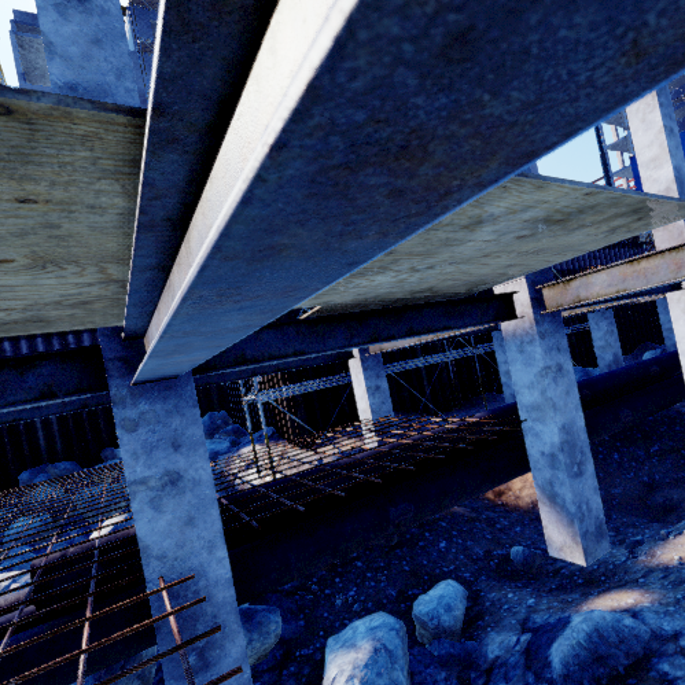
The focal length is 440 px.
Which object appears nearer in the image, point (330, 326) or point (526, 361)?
point (330, 326)

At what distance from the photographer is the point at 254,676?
5.75 m

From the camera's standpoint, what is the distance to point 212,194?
1178 millimetres

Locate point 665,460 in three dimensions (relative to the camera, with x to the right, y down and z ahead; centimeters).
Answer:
(794, 291, 1006)

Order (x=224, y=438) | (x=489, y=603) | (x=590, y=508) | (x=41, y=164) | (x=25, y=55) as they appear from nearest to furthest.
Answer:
(x=41, y=164) → (x=590, y=508) → (x=489, y=603) → (x=224, y=438) → (x=25, y=55)

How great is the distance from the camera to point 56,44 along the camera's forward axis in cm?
374

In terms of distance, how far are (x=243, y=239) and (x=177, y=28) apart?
1.20 feet

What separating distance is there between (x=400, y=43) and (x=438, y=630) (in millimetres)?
6785

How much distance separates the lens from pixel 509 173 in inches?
21.6

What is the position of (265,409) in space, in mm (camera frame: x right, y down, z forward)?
(-2758, 2503, 16461)

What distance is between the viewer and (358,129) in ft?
1.27

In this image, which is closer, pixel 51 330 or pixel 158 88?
pixel 158 88

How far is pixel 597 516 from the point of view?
5832mm

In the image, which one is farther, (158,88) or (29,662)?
(29,662)

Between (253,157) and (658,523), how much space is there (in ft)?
36.2

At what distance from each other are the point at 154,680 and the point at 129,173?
6820 millimetres

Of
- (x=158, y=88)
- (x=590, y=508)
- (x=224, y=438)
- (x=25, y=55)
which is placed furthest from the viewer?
(x=25, y=55)

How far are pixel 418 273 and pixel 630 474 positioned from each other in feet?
32.8

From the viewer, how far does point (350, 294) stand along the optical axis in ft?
11.7

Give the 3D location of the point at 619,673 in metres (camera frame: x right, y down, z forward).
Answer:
(2.75, 3.28, 4.04)

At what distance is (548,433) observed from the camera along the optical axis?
19.2ft

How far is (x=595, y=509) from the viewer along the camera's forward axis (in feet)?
19.1

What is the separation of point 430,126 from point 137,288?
2.03 m
